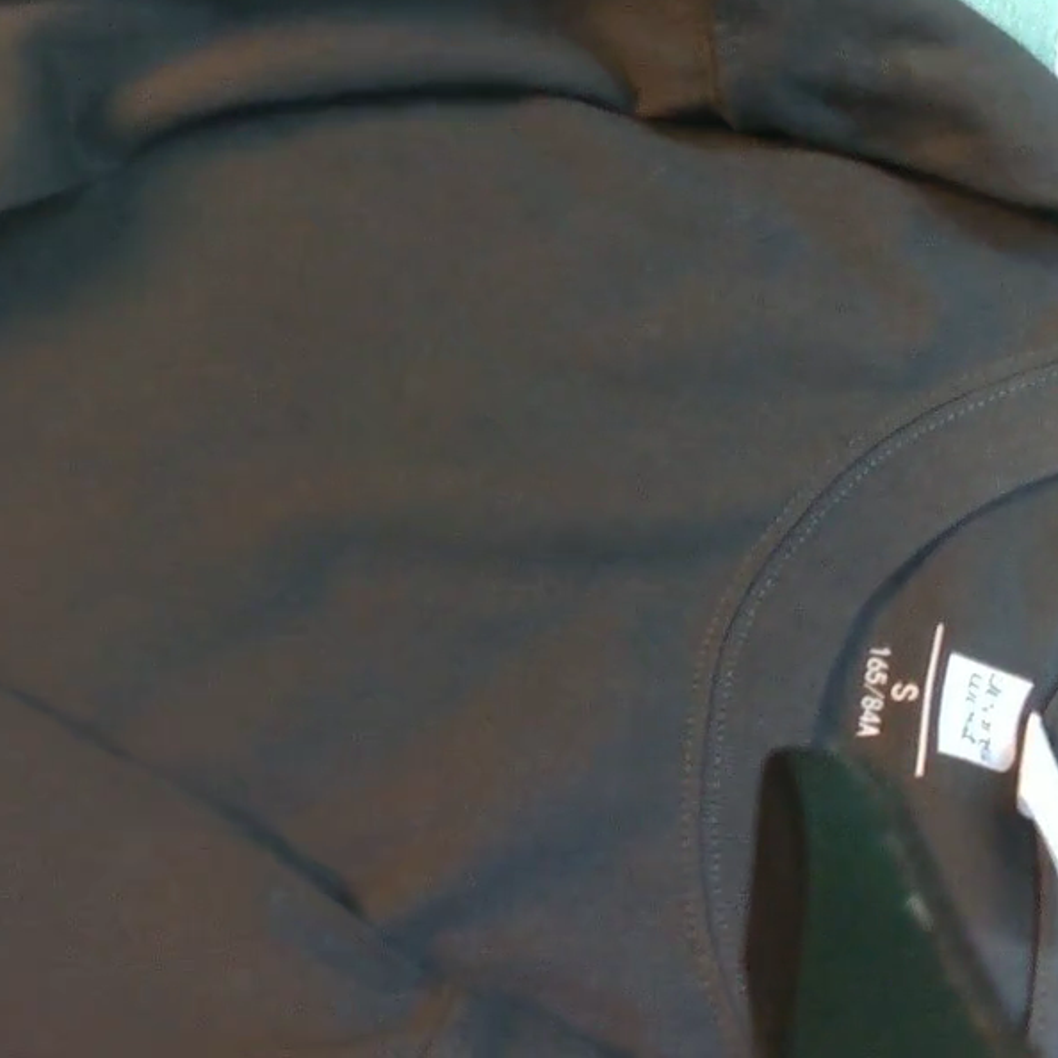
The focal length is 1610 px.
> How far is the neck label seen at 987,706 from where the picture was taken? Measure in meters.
0.326 m
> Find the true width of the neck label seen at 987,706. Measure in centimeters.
1.7 cm
